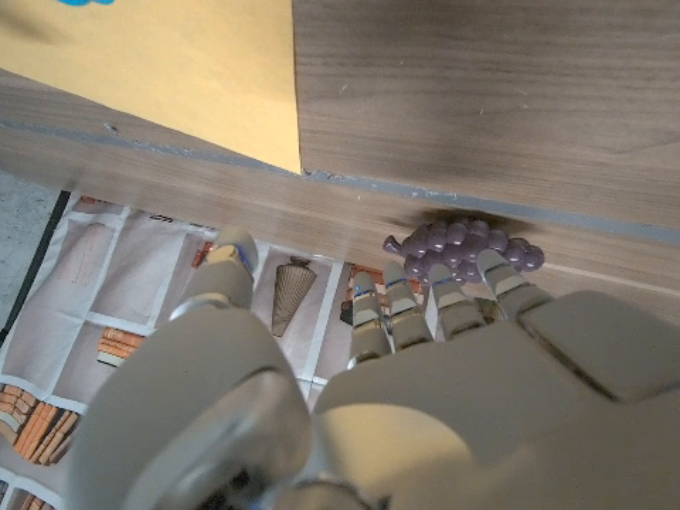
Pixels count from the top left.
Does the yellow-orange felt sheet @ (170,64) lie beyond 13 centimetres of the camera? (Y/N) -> Y
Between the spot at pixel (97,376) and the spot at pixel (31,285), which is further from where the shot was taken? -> spot at pixel (31,285)
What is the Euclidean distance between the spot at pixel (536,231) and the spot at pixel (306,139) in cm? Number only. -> 20.4
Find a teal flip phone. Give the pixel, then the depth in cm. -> not in frame
